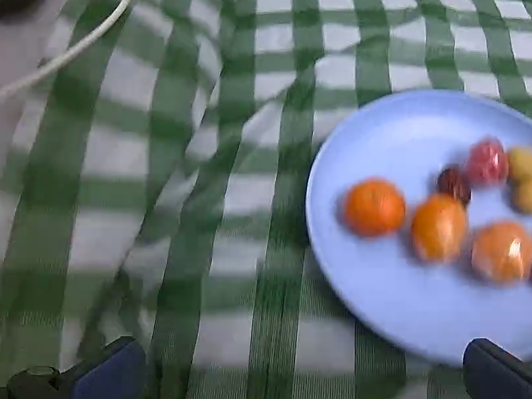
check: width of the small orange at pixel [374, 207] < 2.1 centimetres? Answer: no
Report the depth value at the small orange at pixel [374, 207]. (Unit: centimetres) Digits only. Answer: 28.7
